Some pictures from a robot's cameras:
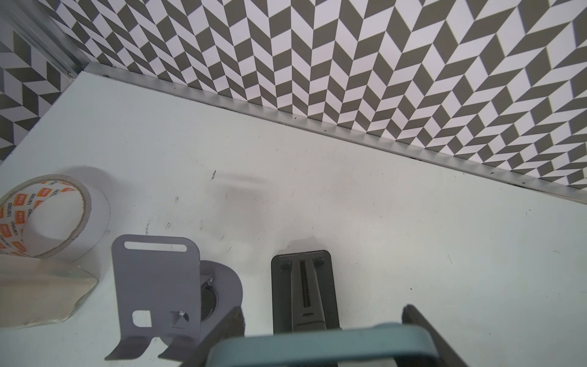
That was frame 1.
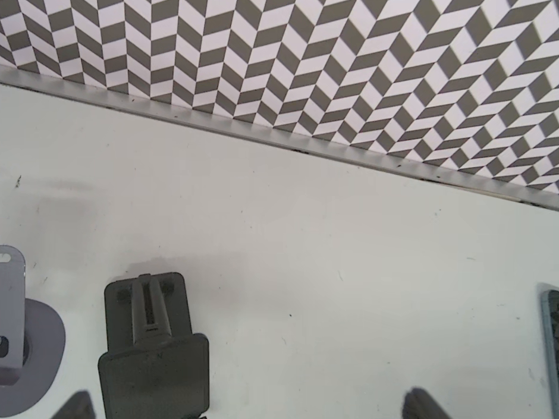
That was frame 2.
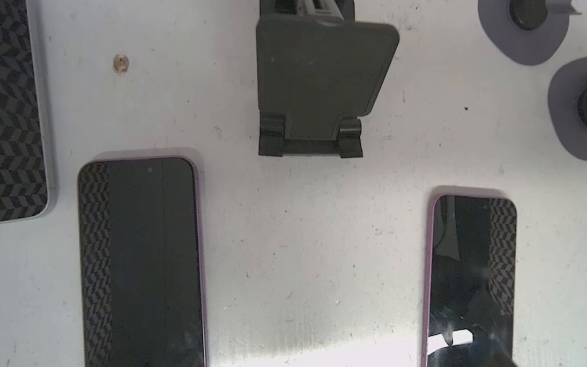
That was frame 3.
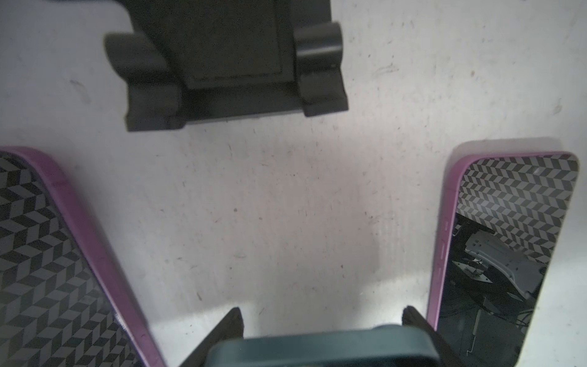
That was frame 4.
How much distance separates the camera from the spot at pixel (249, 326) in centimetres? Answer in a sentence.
Measured from the camera, the spot at pixel (249, 326) is 11.4 cm away.
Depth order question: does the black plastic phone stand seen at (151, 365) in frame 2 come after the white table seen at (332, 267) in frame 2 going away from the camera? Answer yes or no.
No
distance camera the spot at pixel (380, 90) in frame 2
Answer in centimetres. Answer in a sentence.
The distance between the lens and the spot at pixel (380, 90) in frame 2 is 43.6 cm.
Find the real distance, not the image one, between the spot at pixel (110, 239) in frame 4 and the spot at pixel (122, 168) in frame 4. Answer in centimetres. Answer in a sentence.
The segment joining the spot at pixel (110, 239) in frame 4 and the spot at pixel (122, 168) in frame 4 has a length of 3.2 cm.
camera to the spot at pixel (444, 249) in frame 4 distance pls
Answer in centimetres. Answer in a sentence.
The estimated depth of the spot at pixel (444, 249) in frame 4 from the camera is 10.6 cm.
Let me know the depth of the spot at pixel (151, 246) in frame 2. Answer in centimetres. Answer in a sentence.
Looking through the camera, the spot at pixel (151, 246) in frame 2 is about 37.5 cm away.
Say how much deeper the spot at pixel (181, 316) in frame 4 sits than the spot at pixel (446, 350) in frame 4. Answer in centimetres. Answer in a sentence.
The spot at pixel (181, 316) in frame 4 is more remote from the camera than the spot at pixel (446, 350) in frame 4 by 5.2 cm.
